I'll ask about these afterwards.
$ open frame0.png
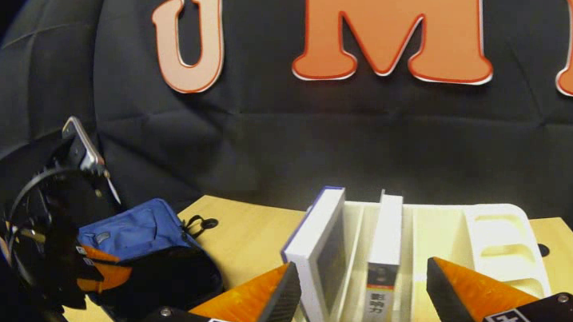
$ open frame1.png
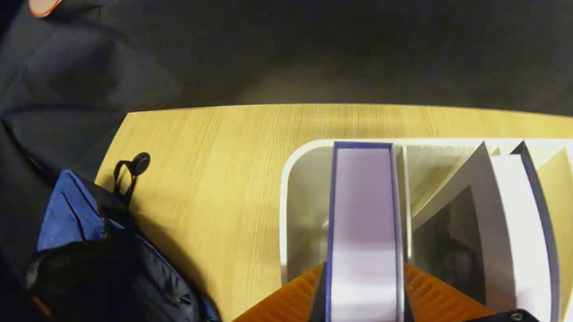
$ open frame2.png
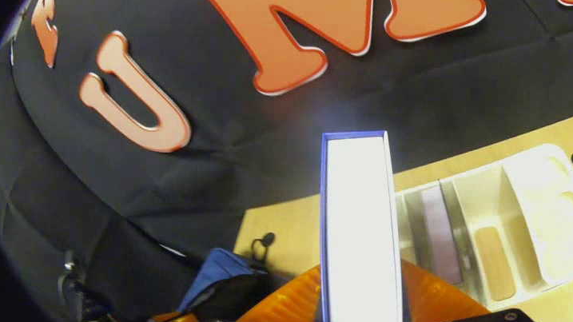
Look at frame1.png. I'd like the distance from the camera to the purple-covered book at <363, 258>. 0.095 metres
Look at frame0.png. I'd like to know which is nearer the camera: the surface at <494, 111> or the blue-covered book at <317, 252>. the blue-covered book at <317, 252>
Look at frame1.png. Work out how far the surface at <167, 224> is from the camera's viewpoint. 0.382 metres
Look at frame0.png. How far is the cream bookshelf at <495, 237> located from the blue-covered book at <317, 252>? 0.250 metres
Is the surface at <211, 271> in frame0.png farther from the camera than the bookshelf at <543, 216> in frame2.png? yes
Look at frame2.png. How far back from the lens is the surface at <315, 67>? 0.349 metres
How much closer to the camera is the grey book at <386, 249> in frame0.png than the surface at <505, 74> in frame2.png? 0.074 metres
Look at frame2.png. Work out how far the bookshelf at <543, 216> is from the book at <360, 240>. 0.336 metres
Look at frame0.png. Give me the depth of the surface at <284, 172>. 0.625 metres
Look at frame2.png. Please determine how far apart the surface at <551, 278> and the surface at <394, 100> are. 0.400 metres
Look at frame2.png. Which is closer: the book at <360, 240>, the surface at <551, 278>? the book at <360, 240>
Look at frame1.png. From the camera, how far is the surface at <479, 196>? 0.113 metres
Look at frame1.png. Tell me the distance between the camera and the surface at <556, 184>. 0.136 metres
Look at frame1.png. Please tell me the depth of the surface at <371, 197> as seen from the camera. 0.105 metres
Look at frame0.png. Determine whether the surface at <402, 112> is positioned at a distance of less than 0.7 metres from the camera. yes
